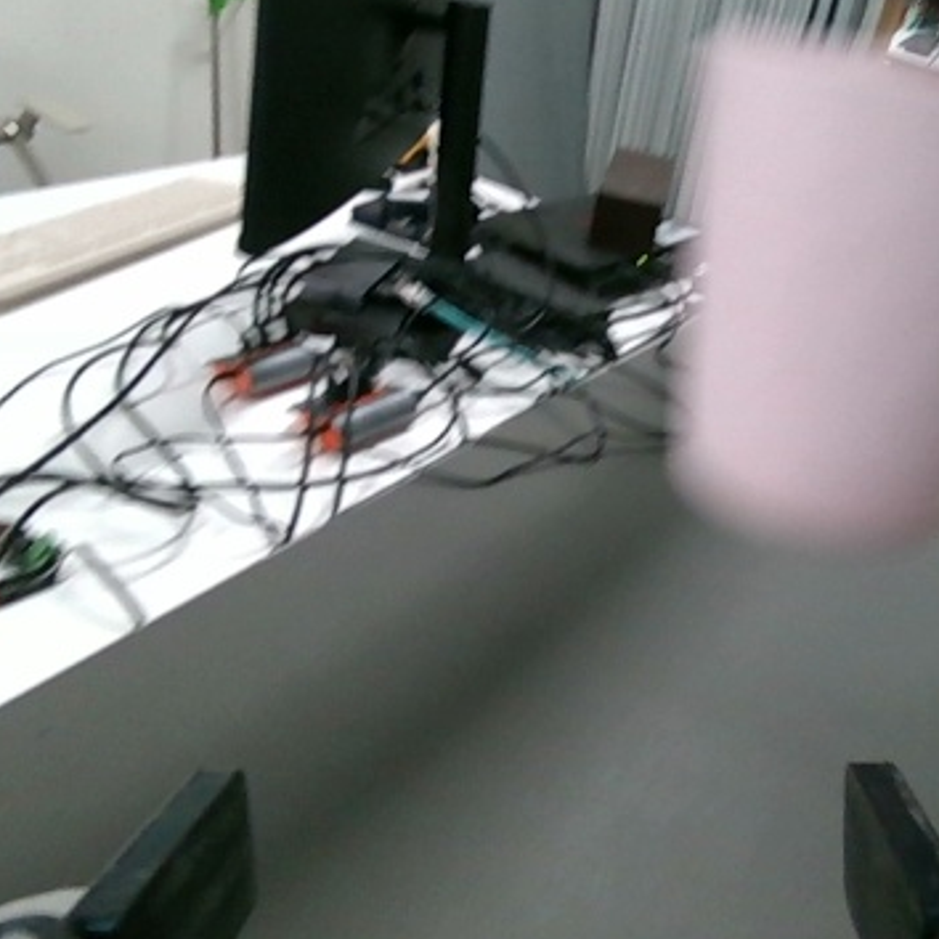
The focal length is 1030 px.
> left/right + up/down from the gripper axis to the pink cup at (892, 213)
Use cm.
right by 7.4, then up by 10.9
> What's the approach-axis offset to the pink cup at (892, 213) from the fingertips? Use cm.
8.4
